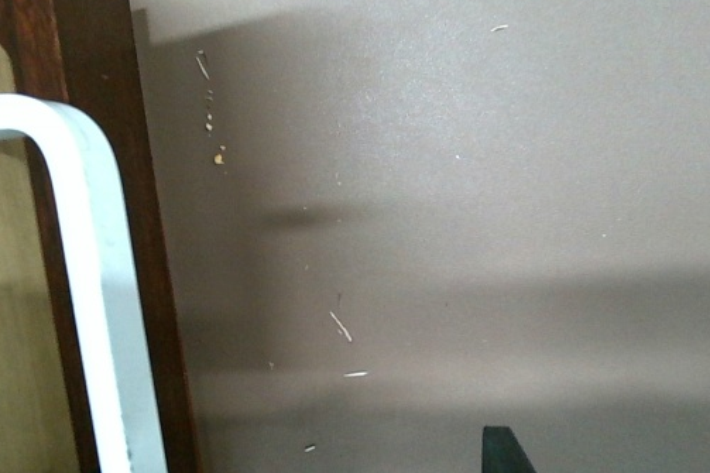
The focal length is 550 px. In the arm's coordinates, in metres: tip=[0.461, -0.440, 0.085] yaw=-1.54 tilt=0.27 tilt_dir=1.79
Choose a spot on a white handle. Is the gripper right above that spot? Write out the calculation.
White handle: at (74, 143)
Going straight down, the gripper lands at: (387, 338)
Offset right in the picture: about -0.032 m
Offset up in the picture: about 0.088 m
Picture right, in the arm's axes = (cos(yaw), sin(yaw)) = (cos(-1.54), sin(-1.54)) = (0.031, -1.000)
Picture up, in the arm's axes = (-sin(yaw), cos(yaw)) = (1.000, 0.031)
Move = offset right * picture right + offset up * picture up = -0.032 * (0.031, -1.000) + 0.088 * (1.000, 0.031) = (0.087, 0.035) m
Goal = tip + move = (0.461, -0.440) + (0.087, 0.035) = (0.548, -0.405) m
Distance to move = sqrt(0.087^2 + 0.035^2) = 0.094 m
Lined up (within 0.02 m)? 0.094 >= 0.02, so no
